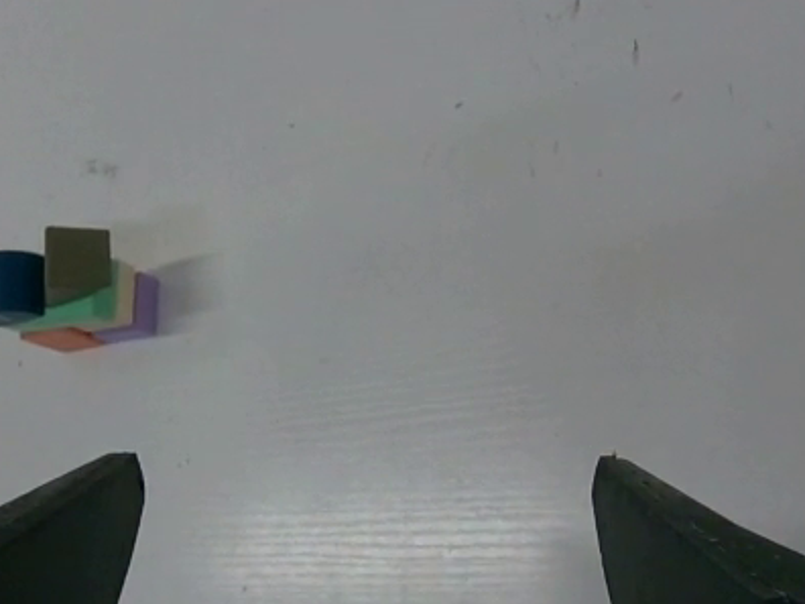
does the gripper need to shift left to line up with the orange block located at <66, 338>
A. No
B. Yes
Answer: B
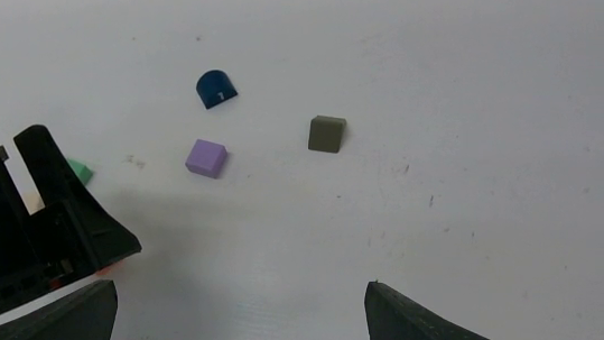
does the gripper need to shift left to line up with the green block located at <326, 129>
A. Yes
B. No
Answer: B
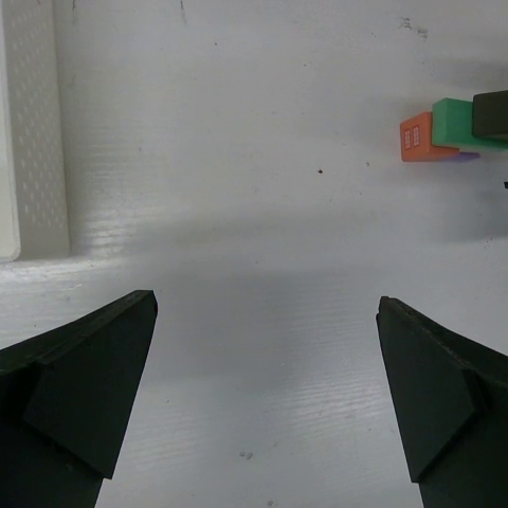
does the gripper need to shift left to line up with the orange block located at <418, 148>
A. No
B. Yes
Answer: A
